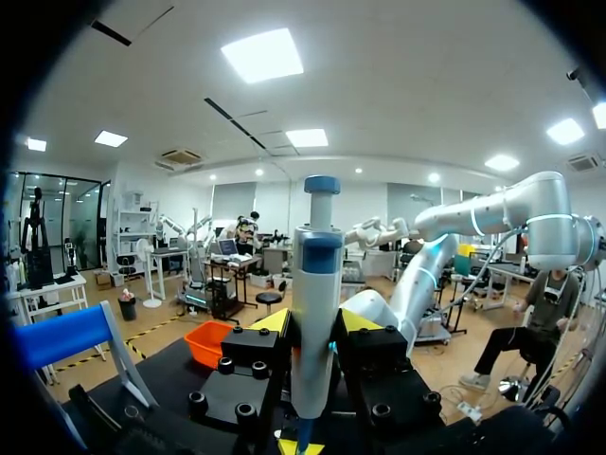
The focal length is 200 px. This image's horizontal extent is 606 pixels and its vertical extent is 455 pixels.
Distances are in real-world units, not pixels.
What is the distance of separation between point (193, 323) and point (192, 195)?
447.8 cm

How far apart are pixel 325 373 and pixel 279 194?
537.7cm

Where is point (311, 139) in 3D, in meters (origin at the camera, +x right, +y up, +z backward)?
(-0.008, 1.538, -2.911)

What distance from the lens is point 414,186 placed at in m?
4.918

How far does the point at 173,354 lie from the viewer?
454 mm

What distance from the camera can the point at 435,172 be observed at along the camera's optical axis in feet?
12.130

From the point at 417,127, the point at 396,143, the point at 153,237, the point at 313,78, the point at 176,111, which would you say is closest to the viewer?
the point at 313,78

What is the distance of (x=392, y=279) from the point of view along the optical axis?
15.400 feet

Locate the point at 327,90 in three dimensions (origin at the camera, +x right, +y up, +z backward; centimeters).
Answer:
(15.3, 154.6, -170.3)

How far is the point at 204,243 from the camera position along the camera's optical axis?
292.3 centimetres

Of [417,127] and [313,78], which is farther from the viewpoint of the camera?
[417,127]

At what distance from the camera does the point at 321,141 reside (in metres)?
2.978

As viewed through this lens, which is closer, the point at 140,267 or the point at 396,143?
the point at 396,143

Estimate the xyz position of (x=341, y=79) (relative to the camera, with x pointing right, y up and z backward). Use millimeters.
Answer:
(280, 1539, -1495)

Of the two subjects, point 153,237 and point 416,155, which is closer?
point 416,155

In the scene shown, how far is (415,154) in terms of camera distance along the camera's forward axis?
3.168 meters

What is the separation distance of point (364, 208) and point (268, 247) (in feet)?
8.710

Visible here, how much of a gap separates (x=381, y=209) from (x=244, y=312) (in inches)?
162.21

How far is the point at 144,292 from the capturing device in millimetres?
2459

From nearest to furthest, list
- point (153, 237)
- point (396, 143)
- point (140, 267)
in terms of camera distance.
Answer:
point (396, 143) → point (140, 267) → point (153, 237)

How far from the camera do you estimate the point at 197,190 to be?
5.327 meters

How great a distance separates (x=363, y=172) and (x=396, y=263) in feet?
7.506

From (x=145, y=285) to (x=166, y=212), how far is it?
7.393 feet
